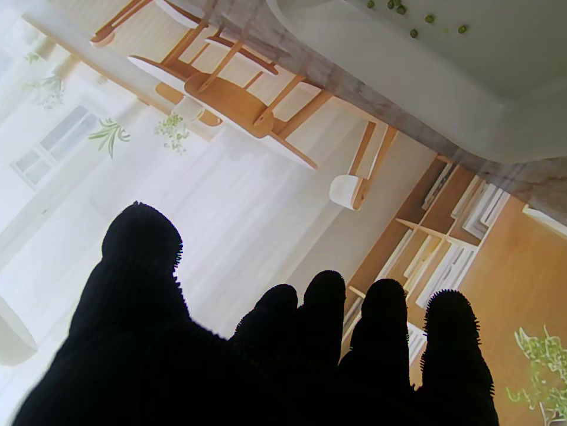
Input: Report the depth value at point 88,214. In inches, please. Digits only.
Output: 19.3
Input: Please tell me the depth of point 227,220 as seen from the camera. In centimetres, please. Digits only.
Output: 45.6
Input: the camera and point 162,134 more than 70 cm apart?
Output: No
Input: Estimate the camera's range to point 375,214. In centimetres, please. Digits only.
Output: 43.6
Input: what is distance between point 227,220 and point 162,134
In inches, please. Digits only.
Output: 7.3
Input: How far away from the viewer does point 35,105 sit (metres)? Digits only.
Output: 0.599
